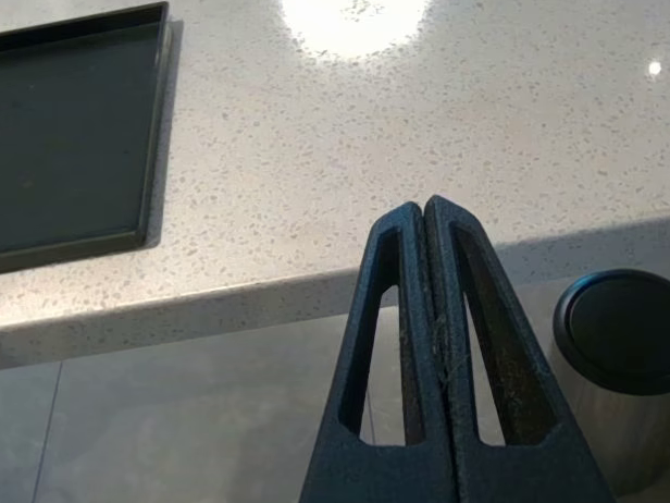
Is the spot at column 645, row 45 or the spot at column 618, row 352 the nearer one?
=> The spot at column 645, row 45.
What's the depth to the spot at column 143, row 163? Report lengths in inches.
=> 16.8 inches.
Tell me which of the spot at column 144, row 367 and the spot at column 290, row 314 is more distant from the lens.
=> The spot at column 144, row 367.
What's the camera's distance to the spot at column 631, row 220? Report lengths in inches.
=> 14.0 inches.
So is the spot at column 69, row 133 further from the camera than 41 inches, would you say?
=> No.
